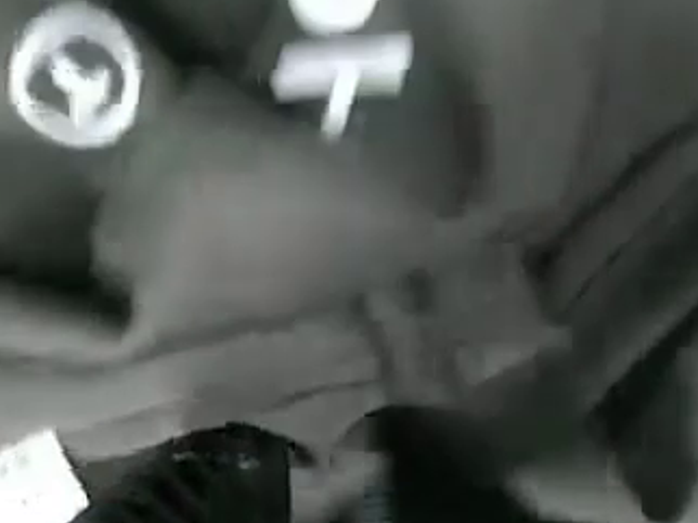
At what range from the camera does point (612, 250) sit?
127 mm

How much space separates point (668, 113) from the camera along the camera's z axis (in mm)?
119

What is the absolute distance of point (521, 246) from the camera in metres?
0.128

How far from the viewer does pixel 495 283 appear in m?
0.129

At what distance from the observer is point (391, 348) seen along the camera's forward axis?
0.425ft

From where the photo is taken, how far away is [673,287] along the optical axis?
127 millimetres

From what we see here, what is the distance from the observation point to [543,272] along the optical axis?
5.11 inches

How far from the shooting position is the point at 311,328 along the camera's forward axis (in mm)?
131

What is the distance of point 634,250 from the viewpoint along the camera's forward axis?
0.126 metres
